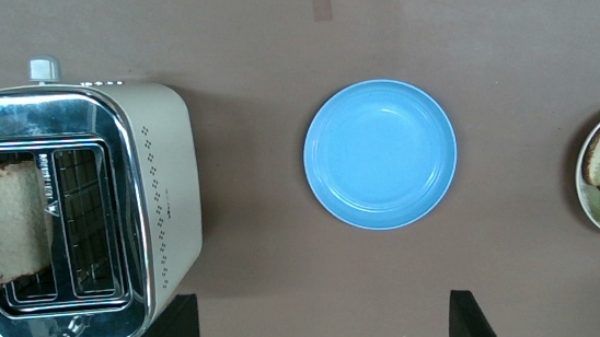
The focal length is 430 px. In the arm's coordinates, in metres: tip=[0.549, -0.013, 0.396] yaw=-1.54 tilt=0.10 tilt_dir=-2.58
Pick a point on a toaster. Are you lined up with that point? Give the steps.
Toaster: pixel (111, 147)
Going straight down, the gripper lands at: (330, 136)
Gap right in the picture ≈ -0.193 m
Gap up in the picture ≈ 0.023 m (measured parallel to the ground, though from here the point appears below the landing spot)
Picture right, in the arm's axes = (cos(yaw), sin(yaw)) = (cos(-1.54), sin(-1.54)) = (0.031, -1.000)
Picture up, in the arm's axes = (-sin(yaw), cos(yaw)) = (1.000, 0.031)
Move = gap right × picture right + gap up × picture up = -0.193 × (0.031, -1.000) + 0.023 × (1.000, 0.031) = (0.017, 0.194) m
Goal = tip + move = (0.549, -0.013) + (0.017, 0.194) = (0.566, 0.181) m
Distance to move = √(0.017² + 0.194²) = 0.195 m
Lined up (within 0.02 m)? 0.195 ≥ 0.02, so no
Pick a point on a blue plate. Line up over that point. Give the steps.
Blue plate: pixel (380, 147)
Going straight down, the gripper lands at: (330, 136)
Gap right in the picture ≈ 0.066 m
Gap up in the picture ≈ -0.016 m
Picture right, in the arm's axes = (cos(yaw), sin(yaw)) = (cos(-1.54), sin(-1.54)) = (0.031, -1.000)
Picture up, in the arm's axes = (-sin(yaw), cos(yaw)) = (1.000, 0.031)
Move = gap right × picture right + gap up × picture up = 0.066 × (0.031, -1.000) + (-0.016) × (1.000, 0.031) = (-0.014, -0.066) m
Goal = tip + move = (0.549, -0.013) + (-0.014, -0.066) = (0.535, -0.079) m
Distance to move = √((-0.014)² + (-0.066)²) = 0.067 m
Already lined up (within 0.02 m)? 0.067 ≥ 0.02, so no
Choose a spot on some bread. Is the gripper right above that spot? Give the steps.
Bread: pixel (25, 224)
Going straight down, the gripper lands at: (330, 136)
Gap right in the picture ≈ -0.271 m
Gap up in the picture ≈ -0.044 m
Picture right, in the arm's axes = (cos(yaw), sin(yaw)) = (cos(-1.54), sin(-1.54)) = (0.031, -1.000)
Picture up, in the arm's axes = (-sin(yaw), cos(yaw)) = (1.000, 0.031)
Move = gap right × picture right + gap up × picture up = -0.271 × (0.031, -1.000) + (-0.044) × (1.000, 0.031) = (-0.052, 0.270) m
Goal = tip + move = (0.549, -0.013) + (-0.052, 0.270) = (0.497, 0.257) m
Distance to move = √((-0.052)² + 0.270²) = 0.275 m
Lined up (within 0.02 m)? 0.275 ≥ 0.02, so no
